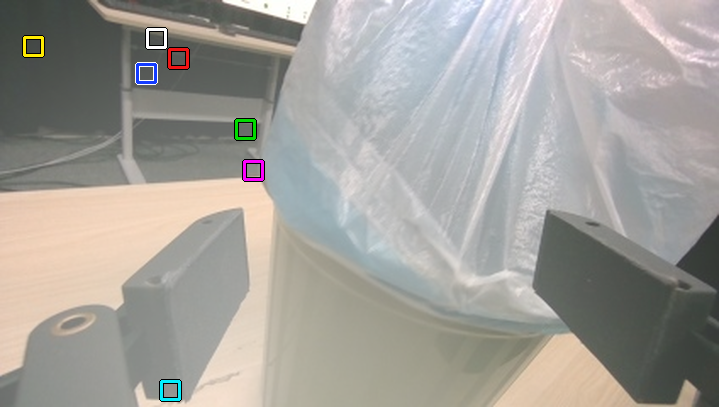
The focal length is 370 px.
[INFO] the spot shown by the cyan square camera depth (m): 0.07
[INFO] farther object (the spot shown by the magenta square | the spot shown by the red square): spot shown by the magenta square
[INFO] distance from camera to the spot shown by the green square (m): 2.55
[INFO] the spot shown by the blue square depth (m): 1.86
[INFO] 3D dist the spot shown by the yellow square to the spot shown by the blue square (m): 0.47
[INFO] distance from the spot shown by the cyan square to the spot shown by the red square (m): 2.18
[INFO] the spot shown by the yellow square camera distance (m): 1.70
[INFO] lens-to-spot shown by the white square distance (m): 1.78
